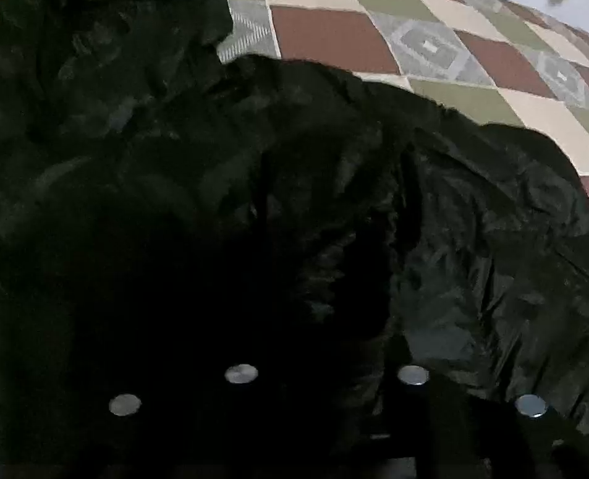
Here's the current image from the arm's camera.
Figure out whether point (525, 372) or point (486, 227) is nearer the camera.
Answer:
point (525, 372)
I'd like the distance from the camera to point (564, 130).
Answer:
27.6 cm
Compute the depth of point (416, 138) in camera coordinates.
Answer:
19.5 cm
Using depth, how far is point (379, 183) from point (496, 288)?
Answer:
7.3 cm
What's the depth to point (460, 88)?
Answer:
27.6 cm
